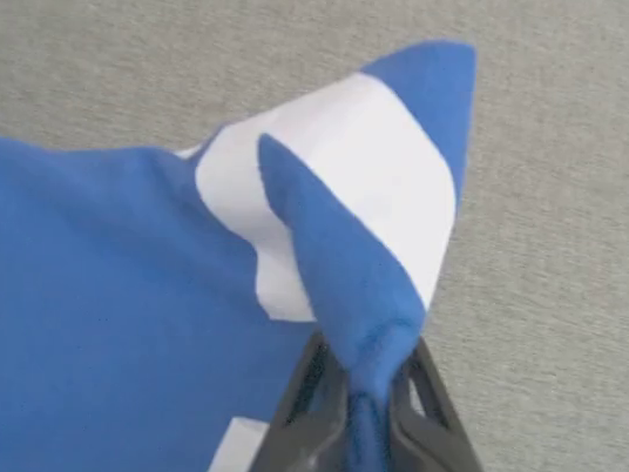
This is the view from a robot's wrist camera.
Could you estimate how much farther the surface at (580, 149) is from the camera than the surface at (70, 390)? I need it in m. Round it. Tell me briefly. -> Just about 0.08m.
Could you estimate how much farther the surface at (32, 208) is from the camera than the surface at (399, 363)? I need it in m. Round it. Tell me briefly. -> Just about 0.06m.
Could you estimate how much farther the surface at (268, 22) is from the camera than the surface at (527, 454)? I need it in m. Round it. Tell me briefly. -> Just about 0.04m.
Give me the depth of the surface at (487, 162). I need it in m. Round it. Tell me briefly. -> 0.21m from the camera.
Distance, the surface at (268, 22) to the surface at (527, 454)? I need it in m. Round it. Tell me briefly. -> Best guess: 0.18m.
